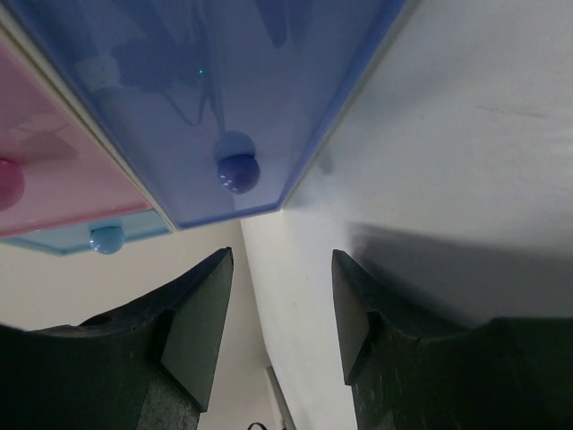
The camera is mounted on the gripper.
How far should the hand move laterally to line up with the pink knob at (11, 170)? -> Left 0.082 m
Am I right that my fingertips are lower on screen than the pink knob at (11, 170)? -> Yes
